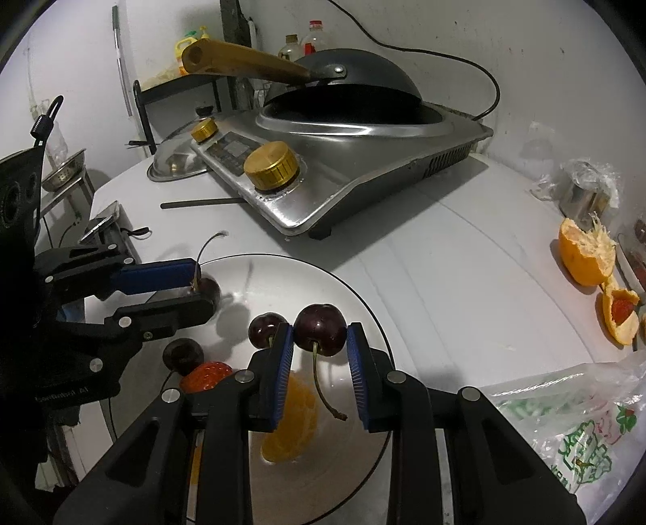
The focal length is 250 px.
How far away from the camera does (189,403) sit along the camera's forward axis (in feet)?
0.22

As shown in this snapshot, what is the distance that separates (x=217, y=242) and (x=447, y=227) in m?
0.25

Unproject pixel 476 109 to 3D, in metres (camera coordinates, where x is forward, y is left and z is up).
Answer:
(0.360, -0.320, 0.318)

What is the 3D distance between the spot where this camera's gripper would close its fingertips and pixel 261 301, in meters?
0.07

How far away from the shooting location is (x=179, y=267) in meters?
0.13

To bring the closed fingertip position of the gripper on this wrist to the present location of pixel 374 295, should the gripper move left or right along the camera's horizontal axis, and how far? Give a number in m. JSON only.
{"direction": "right", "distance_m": 0.042}

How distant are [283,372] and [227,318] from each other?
0.11 m

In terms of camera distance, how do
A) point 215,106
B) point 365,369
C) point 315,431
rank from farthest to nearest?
point 215,106
point 315,431
point 365,369

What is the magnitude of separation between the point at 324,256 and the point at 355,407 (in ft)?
0.45

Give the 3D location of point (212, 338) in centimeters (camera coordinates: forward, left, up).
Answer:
(16.4, 7.8, -5.4)

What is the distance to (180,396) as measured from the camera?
63mm

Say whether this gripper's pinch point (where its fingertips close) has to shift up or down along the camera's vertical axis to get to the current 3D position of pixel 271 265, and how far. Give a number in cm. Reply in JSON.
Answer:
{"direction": "up", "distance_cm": 3.5}

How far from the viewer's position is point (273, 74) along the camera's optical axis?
0.20 m

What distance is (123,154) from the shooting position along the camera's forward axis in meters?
0.91

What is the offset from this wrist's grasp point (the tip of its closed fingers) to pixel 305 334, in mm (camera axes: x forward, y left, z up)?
(-10, 8, 2)

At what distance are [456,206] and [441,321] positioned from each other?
0.17 m

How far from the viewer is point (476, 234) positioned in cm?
23.7

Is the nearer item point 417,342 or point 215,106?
point 417,342

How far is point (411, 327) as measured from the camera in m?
0.17

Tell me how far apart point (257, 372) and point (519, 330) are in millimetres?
206

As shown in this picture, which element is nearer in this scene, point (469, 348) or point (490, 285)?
point (469, 348)

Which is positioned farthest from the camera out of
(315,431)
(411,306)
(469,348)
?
(411,306)

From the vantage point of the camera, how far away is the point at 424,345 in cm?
16.0

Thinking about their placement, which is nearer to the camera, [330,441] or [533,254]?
[330,441]

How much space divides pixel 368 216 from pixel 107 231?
0.34 meters

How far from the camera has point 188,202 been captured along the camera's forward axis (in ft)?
1.01

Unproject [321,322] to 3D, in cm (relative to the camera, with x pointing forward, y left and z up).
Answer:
(11.9, -0.1, -2.8)
